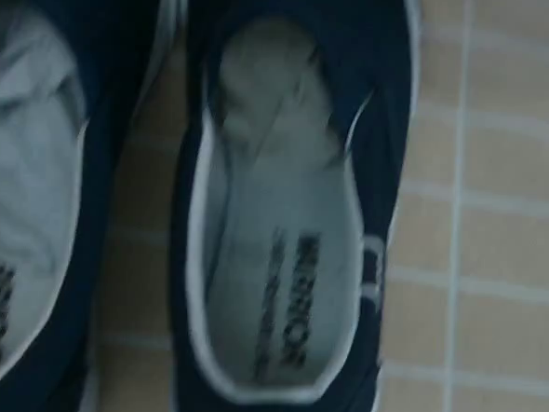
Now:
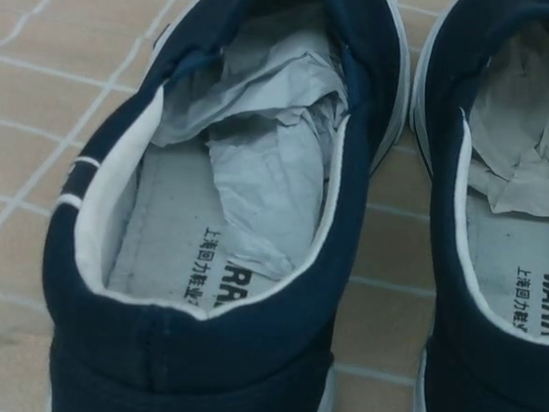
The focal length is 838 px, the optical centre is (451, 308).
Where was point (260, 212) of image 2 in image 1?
[16, 207]
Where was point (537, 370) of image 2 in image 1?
[243, 411]
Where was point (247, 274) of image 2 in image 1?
[9, 273]
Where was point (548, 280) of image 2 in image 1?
[302, 242]
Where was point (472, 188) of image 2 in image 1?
[232, 146]
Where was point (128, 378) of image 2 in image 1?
out of view
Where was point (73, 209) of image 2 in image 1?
out of view
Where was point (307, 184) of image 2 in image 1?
[59, 176]
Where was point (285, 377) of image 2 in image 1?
out of view
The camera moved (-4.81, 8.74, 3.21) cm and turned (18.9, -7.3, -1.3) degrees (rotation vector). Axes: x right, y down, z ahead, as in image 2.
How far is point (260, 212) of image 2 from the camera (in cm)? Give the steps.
Match in image 1: (16, 207)
Lens distortion: small
With the camera's turn undone = (16, 207) rotated by (-18.9, 7.3, 1.3) degrees = (139, 476)
Shift in y = 476 − 212 = 264 px
Pixels from centre = 476 − 308 = 168 px
Depth = (focal length × move down − pixels from centre × move ahead) / shift = (838 × 8.74 − 168 × 3.21) / 264 = (7324.12 − 539.28) / 264 = 6784.84 / 264 = 25.7 cm
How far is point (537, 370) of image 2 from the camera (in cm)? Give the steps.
Match in image 1: (243, 411)
Lens distortion: small
With the camera's turn undone = (243, 411) rotated by (-18.9, 7.3, 1.3) degrees = (334, 705)
Shift in y = 705 − 370 = 335 px
Pixels from centre = 705 − 308 = 397 px
Depth = (focal length × move down − pixels from centre × move ahead) / shift = (838 × 8.74 − 397 × 3.21) / 335 = (7324.12 − 1274.37) / 335 = 6049.75 / 335 = 18.1 cm
